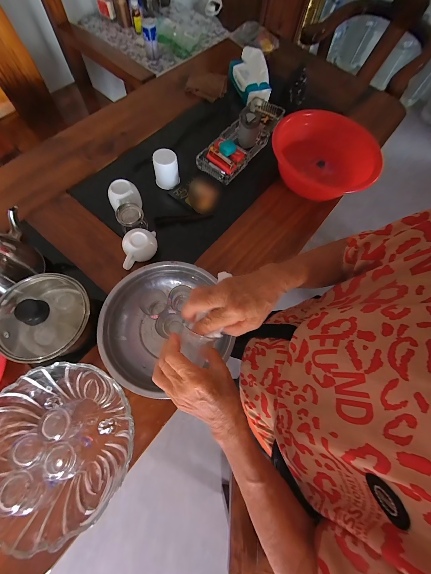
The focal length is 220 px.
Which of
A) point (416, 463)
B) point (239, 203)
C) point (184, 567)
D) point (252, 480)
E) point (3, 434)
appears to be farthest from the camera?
point (184, 567)

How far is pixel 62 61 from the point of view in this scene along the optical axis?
1.193m

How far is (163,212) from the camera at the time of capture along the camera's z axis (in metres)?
0.598

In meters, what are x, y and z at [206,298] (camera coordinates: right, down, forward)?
(-0.011, 0.015, 0.279)

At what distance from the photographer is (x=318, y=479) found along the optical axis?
0.256m

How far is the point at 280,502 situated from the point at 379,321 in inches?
9.01

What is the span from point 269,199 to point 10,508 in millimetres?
784

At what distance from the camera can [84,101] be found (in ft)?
4.174

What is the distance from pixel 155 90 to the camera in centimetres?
75.8

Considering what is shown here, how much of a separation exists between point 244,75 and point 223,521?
5.607 feet

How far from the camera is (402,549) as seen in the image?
0.172 m

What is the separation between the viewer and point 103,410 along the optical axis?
0.408m

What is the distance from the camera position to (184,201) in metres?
0.623

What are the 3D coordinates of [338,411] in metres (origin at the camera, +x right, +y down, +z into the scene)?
(0.132, 0.134, 0.240)

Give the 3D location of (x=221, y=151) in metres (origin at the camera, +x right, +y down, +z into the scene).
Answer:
(0.016, -0.385, 0.636)

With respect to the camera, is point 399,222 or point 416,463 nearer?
point 416,463

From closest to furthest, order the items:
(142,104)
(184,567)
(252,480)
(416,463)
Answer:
(416,463) → (252,480) → (142,104) → (184,567)

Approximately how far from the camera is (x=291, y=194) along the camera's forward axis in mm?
675

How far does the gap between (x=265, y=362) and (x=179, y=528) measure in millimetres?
1061

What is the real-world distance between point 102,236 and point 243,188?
424 mm

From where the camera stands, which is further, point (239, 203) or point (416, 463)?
point (239, 203)

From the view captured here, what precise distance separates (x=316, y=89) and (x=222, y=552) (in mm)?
1825
